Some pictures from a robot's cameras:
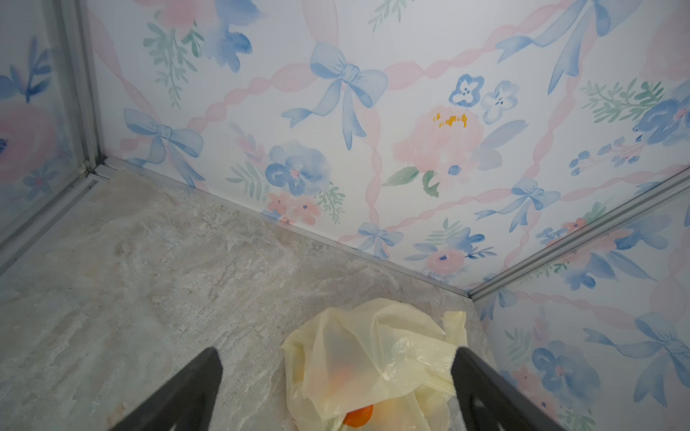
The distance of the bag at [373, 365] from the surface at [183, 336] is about 30.7cm.
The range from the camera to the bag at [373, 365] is 35.6cm.
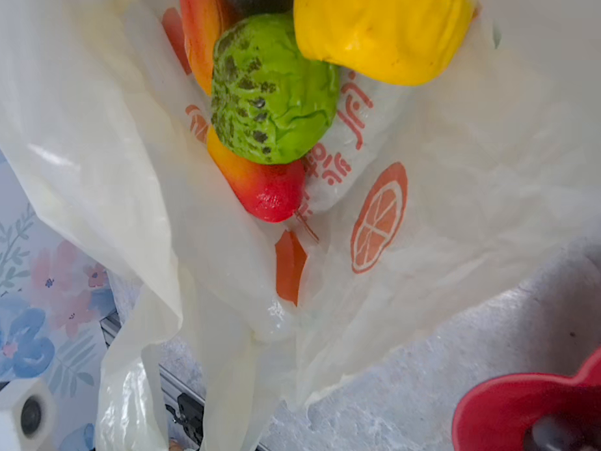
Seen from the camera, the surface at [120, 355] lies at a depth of 22.5cm.
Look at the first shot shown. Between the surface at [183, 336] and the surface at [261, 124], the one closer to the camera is the surface at [183, 336].
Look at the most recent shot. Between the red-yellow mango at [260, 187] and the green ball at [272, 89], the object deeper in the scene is the red-yellow mango.
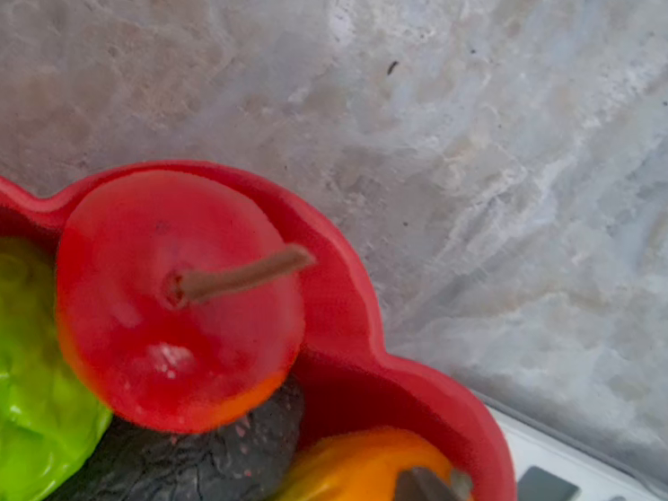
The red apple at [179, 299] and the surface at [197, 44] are 8.7cm apart.
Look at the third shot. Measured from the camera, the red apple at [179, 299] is 10.0cm away.
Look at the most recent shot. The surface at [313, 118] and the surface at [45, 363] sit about 9.8cm from each other.
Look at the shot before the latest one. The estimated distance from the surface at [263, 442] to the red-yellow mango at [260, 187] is 31.0cm.
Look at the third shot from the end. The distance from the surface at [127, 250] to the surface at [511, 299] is 107.6cm.
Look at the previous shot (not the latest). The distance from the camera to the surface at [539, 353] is 23.6cm.
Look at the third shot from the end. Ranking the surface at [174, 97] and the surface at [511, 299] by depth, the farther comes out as the surface at [511, 299].
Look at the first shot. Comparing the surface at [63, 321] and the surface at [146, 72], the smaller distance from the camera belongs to the surface at [63, 321].
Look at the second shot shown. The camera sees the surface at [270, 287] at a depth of 28.1cm.
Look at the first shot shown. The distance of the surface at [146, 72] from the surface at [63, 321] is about 38.5cm.
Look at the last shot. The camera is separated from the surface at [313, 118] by 18.0cm.
